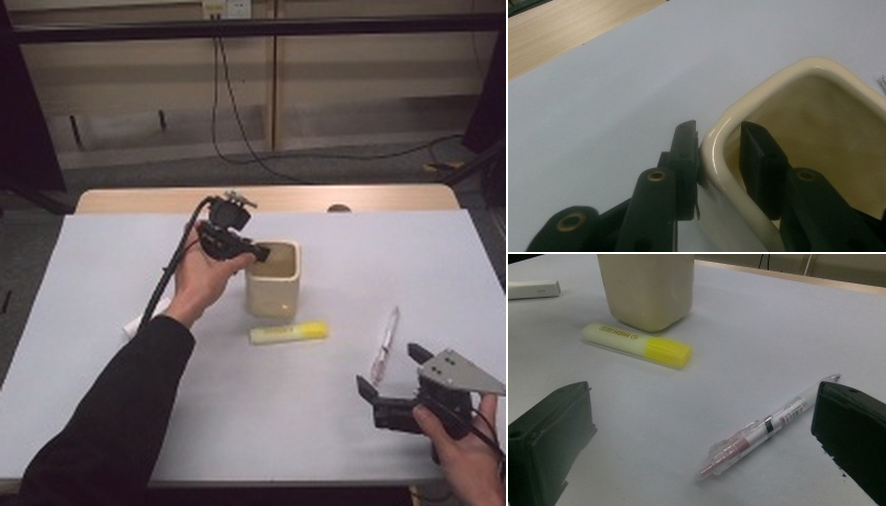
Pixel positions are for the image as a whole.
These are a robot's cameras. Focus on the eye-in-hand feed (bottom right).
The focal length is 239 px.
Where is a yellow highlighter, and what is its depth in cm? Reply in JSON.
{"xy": [636, 344], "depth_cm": 22.9}
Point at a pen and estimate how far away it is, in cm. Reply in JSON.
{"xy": [768, 425], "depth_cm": 15.8}
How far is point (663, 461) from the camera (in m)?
0.150
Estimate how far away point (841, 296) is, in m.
0.333
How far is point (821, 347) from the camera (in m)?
0.239
